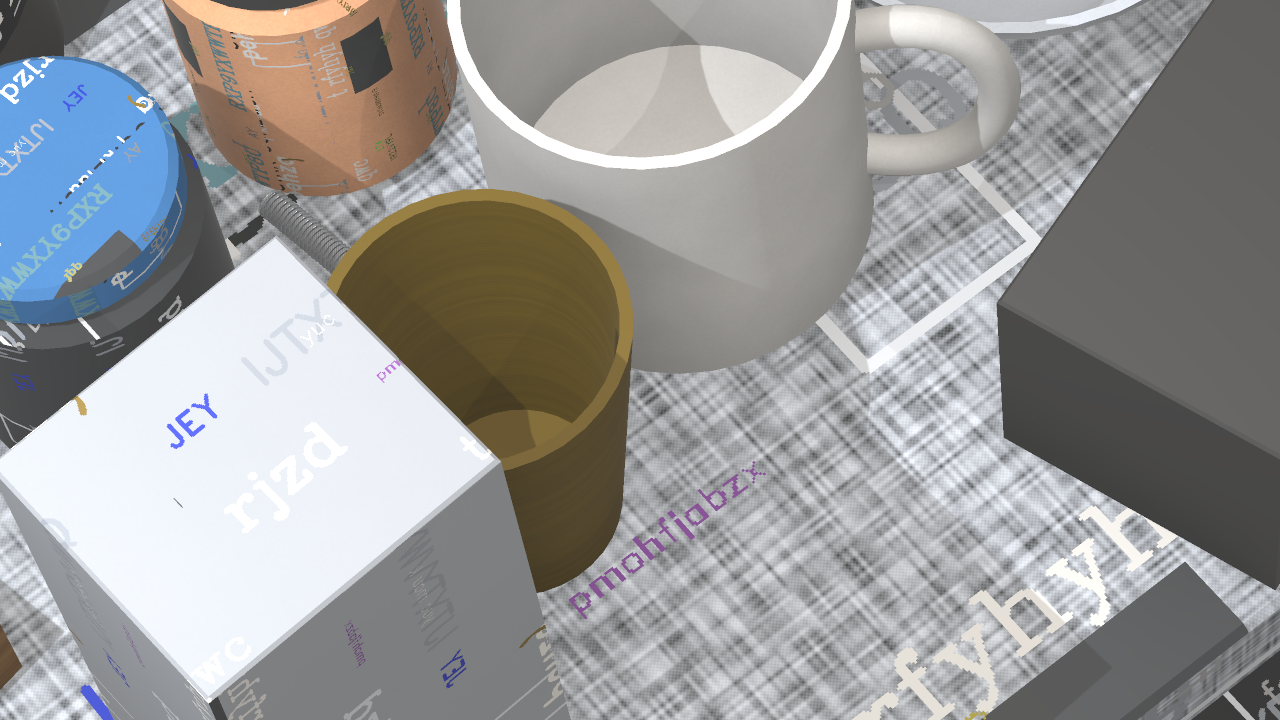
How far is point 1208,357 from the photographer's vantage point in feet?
3.470

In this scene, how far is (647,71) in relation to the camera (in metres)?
1.181

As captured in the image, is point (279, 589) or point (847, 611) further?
point (847, 611)

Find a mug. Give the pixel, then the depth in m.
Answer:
(737, 203), 1.079 m

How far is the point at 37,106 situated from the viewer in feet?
3.555

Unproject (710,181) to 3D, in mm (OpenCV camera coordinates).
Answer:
(16, -40, 1066)

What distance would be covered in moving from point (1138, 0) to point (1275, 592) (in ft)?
0.479

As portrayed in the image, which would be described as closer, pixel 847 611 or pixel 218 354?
pixel 218 354

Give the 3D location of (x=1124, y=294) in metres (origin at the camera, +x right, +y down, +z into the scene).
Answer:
(0.108, -0.015, 1.067)

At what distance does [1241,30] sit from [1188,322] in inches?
2.99

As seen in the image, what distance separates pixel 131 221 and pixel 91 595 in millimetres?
143

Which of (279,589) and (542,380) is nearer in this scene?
(279,589)

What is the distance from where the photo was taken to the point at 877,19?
1.084m

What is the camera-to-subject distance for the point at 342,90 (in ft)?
3.705

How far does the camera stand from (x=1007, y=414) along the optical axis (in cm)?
111.8

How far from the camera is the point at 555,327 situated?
3.632 feet

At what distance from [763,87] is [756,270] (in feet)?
0.265

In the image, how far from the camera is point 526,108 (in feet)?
3.827
